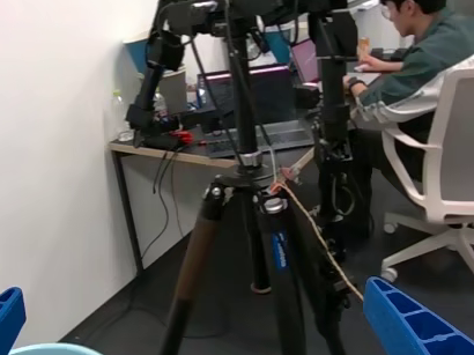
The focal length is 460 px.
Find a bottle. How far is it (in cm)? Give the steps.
Pixel: (116, 113)
Edges: (112, 97), (126, 141)
Size in pixels = √((126 - 112)² + (141 - 97)²) = 46 px
Real size ≈ 18.6 cm
Distance = focal length × real size / size in pixels = 460 × 18.6 / 46 = 186.0 cm
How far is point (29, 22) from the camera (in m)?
1.489
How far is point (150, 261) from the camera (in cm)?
215.6
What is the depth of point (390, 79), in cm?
167.6
